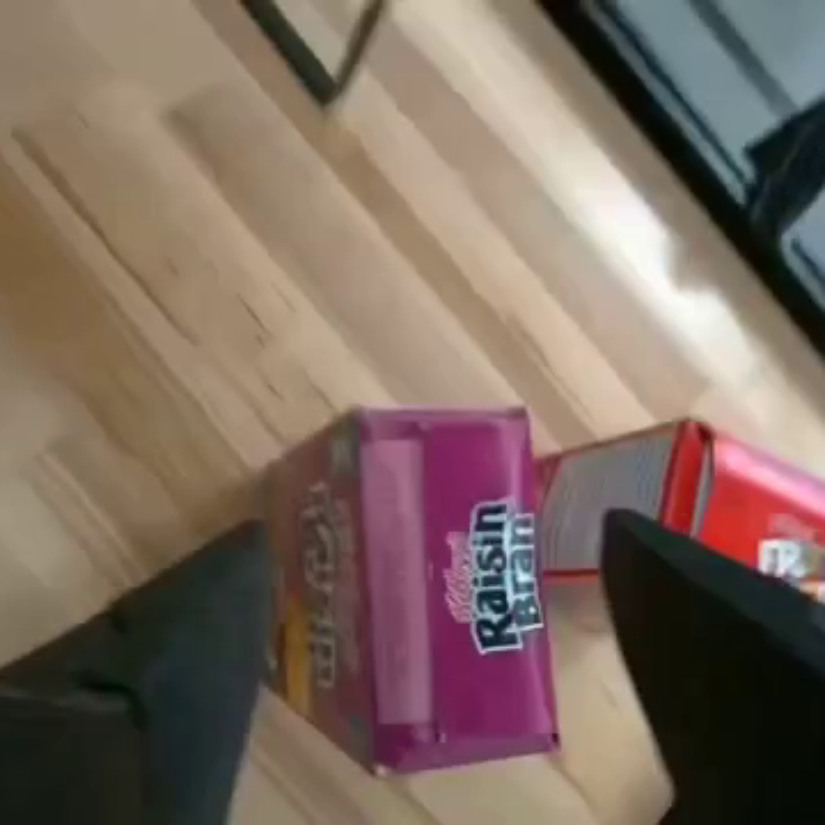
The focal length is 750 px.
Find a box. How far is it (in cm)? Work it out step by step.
Position in the image: (413, 663)
Opposite edges: (385, 410), (419, 769)
Span in the image = sqrt((419 - 385)^2 + (769 - 410)^2) = 361 px
Actual span: about 7.0 cm
Distance = focal length * actual span / span in the image = 750 * 7.0 / 361 = 14.5 cm
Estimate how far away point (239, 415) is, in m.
0.273
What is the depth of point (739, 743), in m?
0.073
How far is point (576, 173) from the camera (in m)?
0.340
